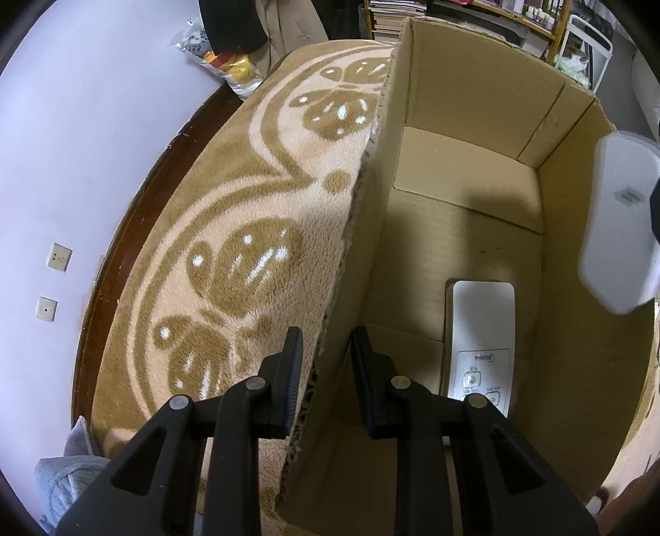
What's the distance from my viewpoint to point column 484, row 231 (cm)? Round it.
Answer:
About 16 cm
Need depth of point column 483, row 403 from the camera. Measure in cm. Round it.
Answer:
About 6 cm
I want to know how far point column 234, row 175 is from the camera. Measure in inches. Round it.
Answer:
About 9 in
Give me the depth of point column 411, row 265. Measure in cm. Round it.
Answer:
About 16 cm
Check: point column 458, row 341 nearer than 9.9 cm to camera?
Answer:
No
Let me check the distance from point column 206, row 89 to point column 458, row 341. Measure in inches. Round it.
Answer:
About 47 in
